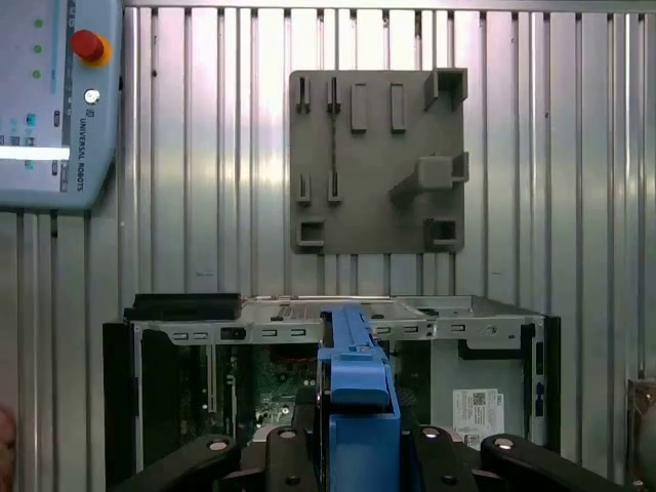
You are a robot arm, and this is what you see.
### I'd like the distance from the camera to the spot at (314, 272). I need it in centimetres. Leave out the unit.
49.1

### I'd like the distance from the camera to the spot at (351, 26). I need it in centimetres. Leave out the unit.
49.6

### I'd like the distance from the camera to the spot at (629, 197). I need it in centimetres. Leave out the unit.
50.1

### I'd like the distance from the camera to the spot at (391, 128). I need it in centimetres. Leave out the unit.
48.4

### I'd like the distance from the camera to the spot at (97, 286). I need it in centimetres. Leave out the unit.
48.5

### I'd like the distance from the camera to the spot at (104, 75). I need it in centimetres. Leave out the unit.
44.4

